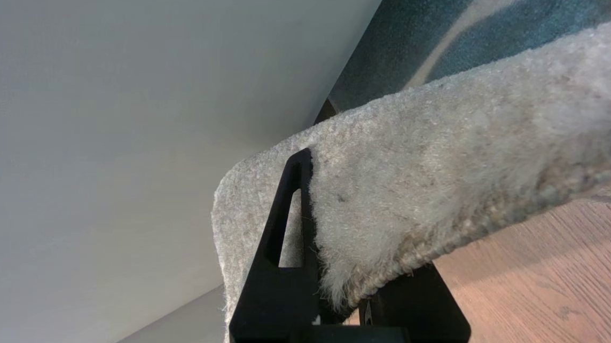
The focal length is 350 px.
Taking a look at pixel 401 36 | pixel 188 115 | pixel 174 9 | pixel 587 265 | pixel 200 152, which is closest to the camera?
pixel 174 9

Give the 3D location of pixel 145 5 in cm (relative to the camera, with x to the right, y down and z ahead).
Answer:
(-5.4, -5.6, 11.5)

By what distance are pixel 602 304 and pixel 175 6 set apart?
0.372 metres

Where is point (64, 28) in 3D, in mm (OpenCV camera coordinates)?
(-76, -45, 107)

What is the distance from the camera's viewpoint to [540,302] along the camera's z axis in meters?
0.327

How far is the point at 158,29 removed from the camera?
0.412 feet

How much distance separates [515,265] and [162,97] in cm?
35.0

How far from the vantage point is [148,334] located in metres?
0.632

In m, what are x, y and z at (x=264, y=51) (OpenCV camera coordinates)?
(-0.020, -0.058, 0.167)

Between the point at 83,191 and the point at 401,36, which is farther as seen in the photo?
the point at 401,36

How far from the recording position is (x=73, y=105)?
0.440 ft

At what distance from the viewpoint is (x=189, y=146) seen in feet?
0.660

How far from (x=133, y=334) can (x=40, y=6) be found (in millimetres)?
664

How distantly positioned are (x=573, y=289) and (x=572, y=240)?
0.159 ft

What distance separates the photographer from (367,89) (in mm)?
423

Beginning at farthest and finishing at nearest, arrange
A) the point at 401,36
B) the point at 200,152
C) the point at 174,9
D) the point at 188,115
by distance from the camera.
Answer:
1. the point at 401,36
2. the point at 200,152
3. the point at 188,115
4. the point at 174,9

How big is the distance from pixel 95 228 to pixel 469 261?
36.4cm

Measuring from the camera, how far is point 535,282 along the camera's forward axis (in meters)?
0.325

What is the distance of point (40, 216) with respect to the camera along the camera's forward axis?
0.591 feet

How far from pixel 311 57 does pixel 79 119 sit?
0.384 feet

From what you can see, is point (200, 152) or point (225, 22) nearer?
point (225, 22)

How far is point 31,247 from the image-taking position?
199 mm
